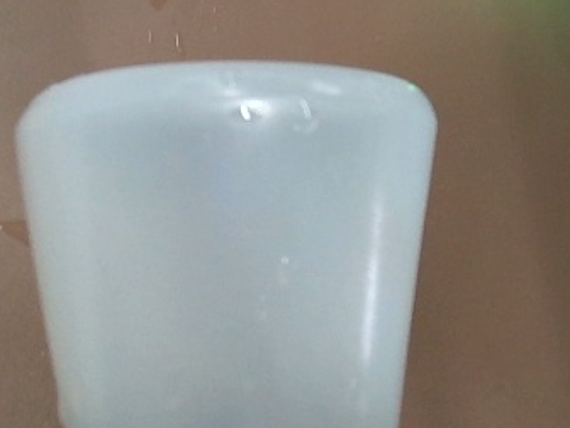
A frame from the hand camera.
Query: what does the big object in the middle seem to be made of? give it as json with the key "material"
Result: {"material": "plastic"}
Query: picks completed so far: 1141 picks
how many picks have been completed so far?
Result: 1141 picks
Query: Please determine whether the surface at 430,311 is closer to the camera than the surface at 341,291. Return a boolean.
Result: false
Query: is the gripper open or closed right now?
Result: can't tell, no gripper in view
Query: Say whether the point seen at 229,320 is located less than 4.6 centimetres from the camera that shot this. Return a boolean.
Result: false
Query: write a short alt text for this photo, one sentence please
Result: a cloudy, pale container with a rounded edge against a plain brown surface.
